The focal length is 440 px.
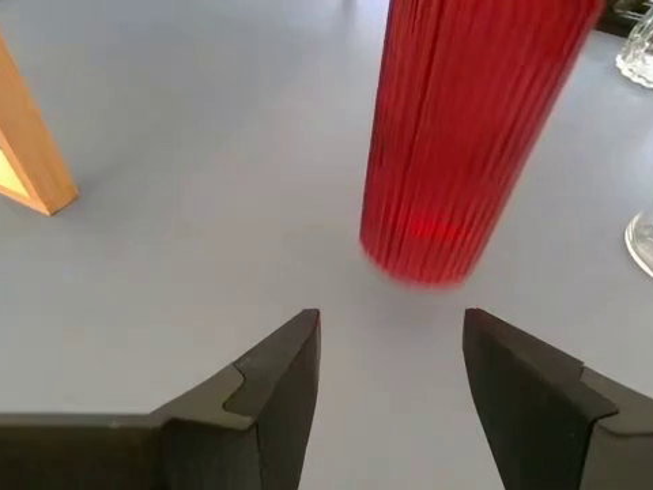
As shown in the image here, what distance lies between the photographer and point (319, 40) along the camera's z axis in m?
0.38

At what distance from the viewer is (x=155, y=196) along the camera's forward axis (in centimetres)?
24.5

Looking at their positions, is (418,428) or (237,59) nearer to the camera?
(418,428)

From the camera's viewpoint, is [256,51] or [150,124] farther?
[256,51]

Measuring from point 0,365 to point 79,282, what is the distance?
44mm

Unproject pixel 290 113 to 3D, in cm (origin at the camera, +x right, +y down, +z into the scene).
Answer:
(-2.4, -9.0, 30.6)

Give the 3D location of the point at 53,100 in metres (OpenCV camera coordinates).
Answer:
(-0.178, -0.095, 0.296)

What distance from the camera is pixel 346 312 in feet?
0.67

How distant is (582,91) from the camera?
1.178 ft

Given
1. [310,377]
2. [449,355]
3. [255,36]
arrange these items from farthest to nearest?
[255,36]
[449,355]
[310,377]

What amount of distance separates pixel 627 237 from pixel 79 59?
0.39 meters

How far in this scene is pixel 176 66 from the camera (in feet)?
1.10

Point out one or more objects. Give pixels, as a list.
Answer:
- vase (468,136)

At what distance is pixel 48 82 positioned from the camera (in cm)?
30.8

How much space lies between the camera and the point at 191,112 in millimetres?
298

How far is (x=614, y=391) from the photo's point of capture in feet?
0.21

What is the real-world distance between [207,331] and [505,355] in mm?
143

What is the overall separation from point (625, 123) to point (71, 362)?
1.300 feet
